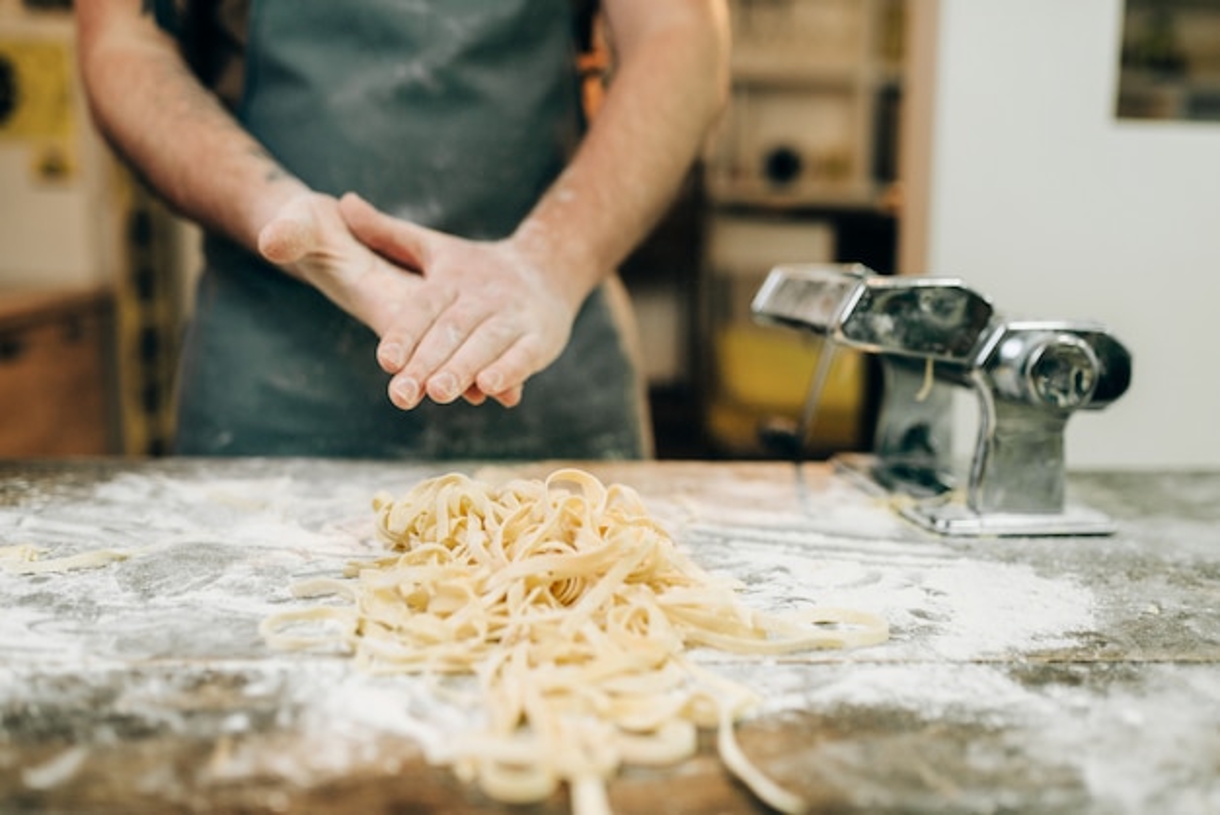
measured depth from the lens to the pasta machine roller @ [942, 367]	114.3 cm
